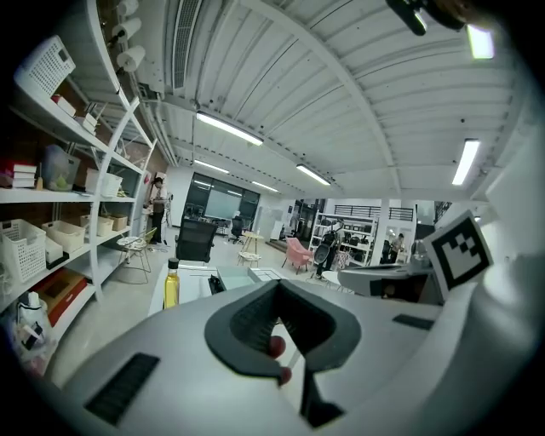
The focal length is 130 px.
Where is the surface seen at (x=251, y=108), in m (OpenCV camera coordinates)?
(-0.388, -1.856, 1.786)

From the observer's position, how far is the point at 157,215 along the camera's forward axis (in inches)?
99.60

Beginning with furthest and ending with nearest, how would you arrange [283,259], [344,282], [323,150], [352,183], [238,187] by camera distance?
[238,187] > [283,259] > [352,183] > [323,150] > [344,282]

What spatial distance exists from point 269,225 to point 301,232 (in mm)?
1320

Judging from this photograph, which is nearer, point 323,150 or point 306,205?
point 323,150

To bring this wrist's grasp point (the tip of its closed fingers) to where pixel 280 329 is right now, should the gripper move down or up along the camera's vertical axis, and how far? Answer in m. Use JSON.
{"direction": "down", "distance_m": 0.405}

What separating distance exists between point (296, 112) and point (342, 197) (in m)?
3.28

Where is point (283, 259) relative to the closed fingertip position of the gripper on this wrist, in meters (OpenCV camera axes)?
(0.285, 1.366, 4.146)

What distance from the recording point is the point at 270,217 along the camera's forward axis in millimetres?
5114

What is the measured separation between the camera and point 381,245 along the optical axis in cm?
305.7

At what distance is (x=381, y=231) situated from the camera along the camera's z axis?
312.7 cm

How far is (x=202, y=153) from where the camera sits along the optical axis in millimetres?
3498

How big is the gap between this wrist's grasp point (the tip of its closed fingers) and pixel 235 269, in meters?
0.53

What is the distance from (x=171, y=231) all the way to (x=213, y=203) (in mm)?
1883

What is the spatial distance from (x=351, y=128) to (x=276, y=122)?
4.279ft

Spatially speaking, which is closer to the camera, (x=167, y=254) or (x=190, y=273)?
(x=190, y=273)

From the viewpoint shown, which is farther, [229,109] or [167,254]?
[167,254]

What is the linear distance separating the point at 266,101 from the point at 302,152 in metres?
1.44

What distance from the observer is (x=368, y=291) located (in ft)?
0.42

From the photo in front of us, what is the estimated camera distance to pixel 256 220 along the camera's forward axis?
5057 millimetres

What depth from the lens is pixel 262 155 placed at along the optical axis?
3378 mm

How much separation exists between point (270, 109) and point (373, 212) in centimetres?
512.1

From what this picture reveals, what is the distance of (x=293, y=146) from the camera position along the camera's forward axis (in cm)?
267.5

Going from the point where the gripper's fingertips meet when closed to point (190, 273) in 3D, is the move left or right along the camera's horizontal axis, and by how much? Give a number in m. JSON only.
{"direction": "left", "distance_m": 0.485}

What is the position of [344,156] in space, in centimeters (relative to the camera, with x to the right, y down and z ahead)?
(153.6, -135.3, 247.6)

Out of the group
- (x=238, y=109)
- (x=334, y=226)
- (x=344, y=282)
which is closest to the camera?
(x=344, y=282)

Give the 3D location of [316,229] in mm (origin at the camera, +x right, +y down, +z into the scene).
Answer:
(1492, 423, 4463)
